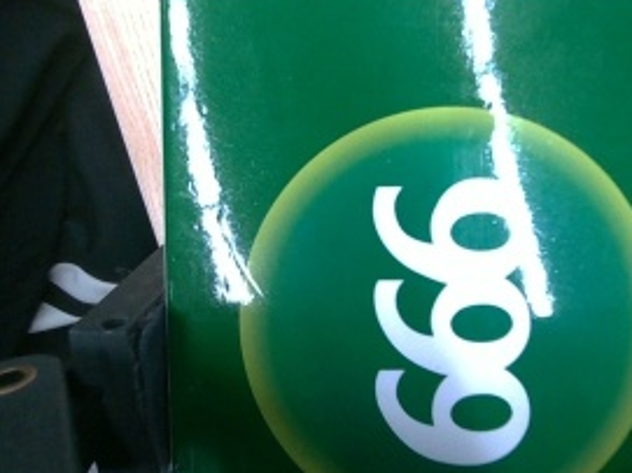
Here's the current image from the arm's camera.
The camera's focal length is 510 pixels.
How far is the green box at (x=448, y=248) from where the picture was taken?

6.6 centimeters

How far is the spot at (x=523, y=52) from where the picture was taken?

6.2 centimeters

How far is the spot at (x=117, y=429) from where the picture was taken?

7.2 centimeters

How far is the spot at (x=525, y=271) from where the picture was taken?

6.5 centimeters

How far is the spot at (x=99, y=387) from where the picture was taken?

7.0 centimeters

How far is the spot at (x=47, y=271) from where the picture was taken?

29.7 centimeters

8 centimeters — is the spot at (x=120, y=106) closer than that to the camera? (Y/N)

N

